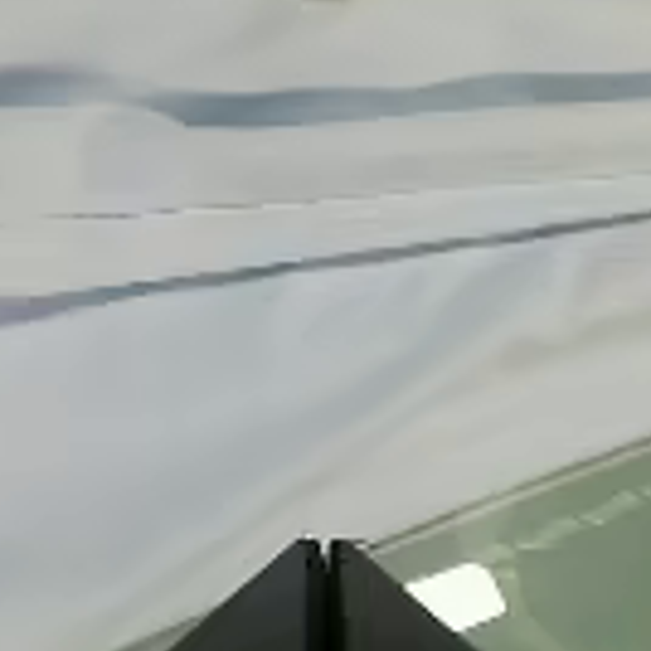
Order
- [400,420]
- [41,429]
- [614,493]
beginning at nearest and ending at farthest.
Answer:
[41,429] < [400,420] < [614,493]

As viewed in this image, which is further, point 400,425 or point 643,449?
point 643,449

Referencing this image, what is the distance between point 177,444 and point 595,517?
0.19 m

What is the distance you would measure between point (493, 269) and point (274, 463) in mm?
95

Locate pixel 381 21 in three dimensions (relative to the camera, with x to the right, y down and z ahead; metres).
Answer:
(0.015, -0.081, 0.317)

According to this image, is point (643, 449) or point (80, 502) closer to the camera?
point (80, 502)

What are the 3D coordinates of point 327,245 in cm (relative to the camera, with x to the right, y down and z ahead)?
(0.1, -2.2, 32.4)

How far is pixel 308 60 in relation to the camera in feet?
1.00

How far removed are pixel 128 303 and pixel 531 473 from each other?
0.17 m

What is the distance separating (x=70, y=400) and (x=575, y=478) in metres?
0.21

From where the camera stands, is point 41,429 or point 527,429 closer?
point 41,429

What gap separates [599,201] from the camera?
0.39 m

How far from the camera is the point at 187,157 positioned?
0.952 feet

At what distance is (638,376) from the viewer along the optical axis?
16.81 inches

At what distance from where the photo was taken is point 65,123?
26.9 cm

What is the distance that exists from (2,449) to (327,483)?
10.4 centimetres

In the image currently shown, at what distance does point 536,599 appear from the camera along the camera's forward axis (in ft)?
1.37

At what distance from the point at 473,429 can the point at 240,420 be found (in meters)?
0.09

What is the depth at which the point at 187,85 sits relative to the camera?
28.5 centimetres

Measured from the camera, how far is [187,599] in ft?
1.05

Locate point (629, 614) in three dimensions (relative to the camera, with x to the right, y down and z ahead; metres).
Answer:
(0.120, 0.115, 0.455)

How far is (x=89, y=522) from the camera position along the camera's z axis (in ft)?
0.97

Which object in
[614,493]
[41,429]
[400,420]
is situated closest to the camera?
[41,429]
